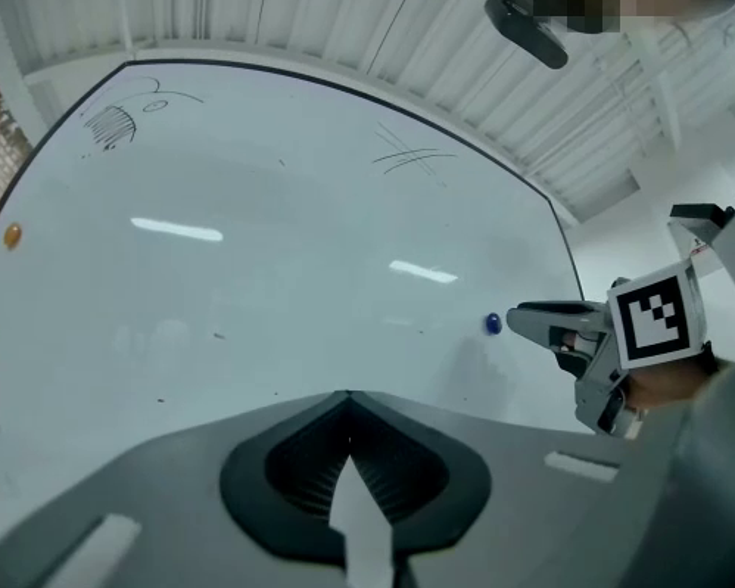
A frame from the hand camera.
What depth does the camera see the spot at (x=404, y=214) at (cm)? Answer: Around 28.4 centimeters.
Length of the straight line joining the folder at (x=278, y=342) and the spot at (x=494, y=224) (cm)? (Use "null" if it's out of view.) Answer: null
Estimate the distance between the camera and the spot at (x=398, y=114). Answer in cm. Answer: Around 37.4 centimeters.
From this vantage point, how far off is the blue magnet (cm)? (Use "null" if it's out of view.) Answer: Around 28.4 centimeters.
